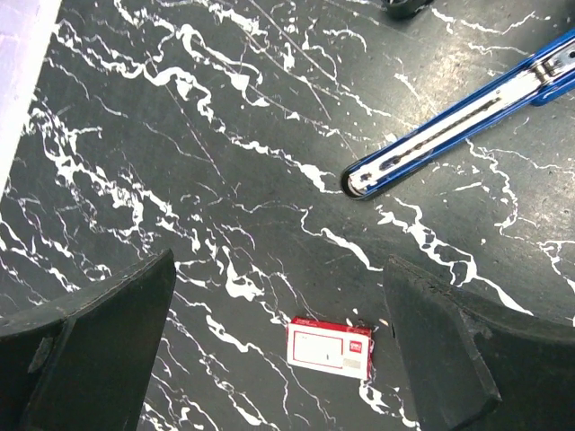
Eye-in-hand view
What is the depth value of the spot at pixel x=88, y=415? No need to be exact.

8 centimeters

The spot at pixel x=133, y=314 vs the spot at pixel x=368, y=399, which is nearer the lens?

The spot at pixel x=133, y=314

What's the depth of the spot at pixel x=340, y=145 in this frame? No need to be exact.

29 centimeters

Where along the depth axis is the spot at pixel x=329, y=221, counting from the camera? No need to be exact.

30 centimeters

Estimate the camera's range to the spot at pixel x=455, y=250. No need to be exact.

26 centimeters

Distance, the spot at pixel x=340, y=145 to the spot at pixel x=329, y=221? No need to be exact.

6 centimeters

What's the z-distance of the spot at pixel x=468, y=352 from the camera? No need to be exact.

8 centimeters

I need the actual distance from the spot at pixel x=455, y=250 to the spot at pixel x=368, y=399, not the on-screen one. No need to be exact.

15 centimeters

